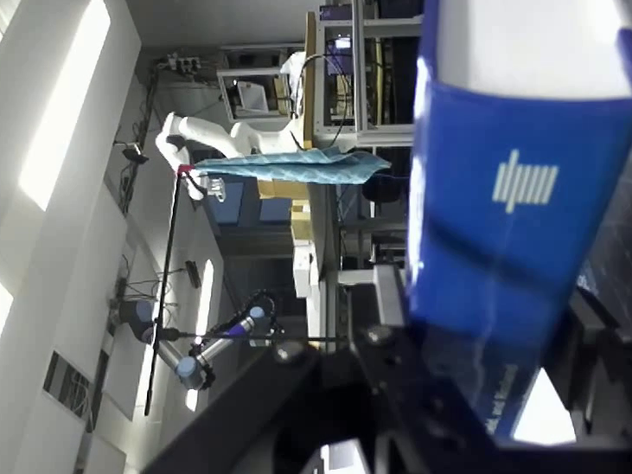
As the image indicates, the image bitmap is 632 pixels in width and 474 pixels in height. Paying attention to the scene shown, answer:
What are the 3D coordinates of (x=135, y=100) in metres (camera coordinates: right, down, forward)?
(-1.390, -1.057, 4.675)

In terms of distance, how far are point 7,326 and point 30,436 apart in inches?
28.59

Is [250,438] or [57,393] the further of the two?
[57,393]

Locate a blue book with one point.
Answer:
(521, 146)

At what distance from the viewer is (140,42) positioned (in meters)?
4.435

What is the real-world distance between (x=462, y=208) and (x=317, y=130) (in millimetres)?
2673

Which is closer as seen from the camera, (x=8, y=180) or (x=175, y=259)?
(x=8, y=180)

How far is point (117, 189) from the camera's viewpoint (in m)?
4.254

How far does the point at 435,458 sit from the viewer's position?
0.272 feet

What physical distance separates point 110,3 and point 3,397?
2520 mm

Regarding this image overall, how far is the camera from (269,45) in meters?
4.829

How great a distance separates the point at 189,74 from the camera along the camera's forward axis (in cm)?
497.7

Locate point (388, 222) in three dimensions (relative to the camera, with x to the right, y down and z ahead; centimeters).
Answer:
(65.1, -12.7, 520.7)

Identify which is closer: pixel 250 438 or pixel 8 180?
pixel 250 438

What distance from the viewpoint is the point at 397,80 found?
352.7cm

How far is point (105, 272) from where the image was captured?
400.0cm

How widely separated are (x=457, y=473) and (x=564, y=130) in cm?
5.4

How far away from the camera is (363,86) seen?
2098 millimetres
